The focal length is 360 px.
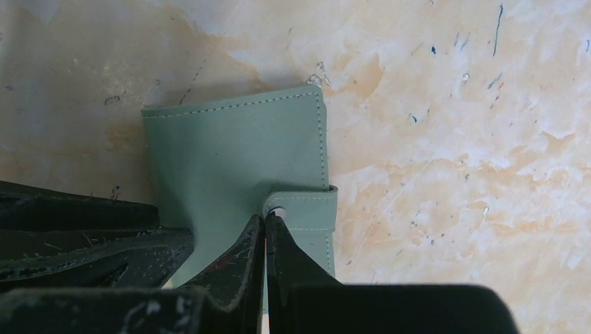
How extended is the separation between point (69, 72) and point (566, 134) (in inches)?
10.69

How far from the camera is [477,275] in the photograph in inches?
9.31

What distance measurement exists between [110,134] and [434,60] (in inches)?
6.12

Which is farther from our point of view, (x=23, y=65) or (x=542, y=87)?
(x=542, y=87)

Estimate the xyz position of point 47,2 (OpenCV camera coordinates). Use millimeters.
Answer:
(-89, -59, 122)

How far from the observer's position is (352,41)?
0.164 metres

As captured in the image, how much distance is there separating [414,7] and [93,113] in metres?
0.149

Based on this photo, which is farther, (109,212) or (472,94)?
(472,94)

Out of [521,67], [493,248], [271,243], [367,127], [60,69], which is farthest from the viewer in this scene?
[493,248]

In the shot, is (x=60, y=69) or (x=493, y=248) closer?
(x=60, y=69)

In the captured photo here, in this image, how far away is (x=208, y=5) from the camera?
14.0 centimetres

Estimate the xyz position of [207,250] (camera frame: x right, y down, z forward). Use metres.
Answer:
(-0.039, 0.038, 0.156)

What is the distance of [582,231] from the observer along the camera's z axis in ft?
0.849

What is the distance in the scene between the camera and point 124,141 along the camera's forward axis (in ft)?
0.469

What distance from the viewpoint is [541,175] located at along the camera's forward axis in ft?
0.751

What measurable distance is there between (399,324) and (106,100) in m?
0.141

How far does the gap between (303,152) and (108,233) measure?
3.34 inches

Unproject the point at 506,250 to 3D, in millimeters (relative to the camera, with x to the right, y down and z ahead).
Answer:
(139, 55, 239)

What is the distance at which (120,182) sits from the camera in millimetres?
147

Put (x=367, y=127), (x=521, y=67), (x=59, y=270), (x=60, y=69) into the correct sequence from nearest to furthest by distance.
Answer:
(x=59, y=270) → (x=60, y=69) → (x=367, y=127) → (x=521, y=67)

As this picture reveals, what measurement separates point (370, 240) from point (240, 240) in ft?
0.350

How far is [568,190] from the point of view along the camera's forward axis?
0.241 meters

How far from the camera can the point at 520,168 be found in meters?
0.221
